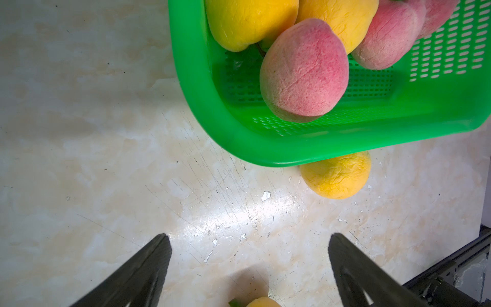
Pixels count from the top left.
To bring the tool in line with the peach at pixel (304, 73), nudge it right.
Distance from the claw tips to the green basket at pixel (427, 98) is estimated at 331 millimetres.
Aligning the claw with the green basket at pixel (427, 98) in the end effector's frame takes 266 millimetres right and 35 millimetres up.
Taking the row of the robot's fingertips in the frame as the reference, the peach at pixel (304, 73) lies above it.
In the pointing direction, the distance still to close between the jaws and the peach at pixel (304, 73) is 66 millimetres.
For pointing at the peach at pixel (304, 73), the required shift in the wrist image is up.
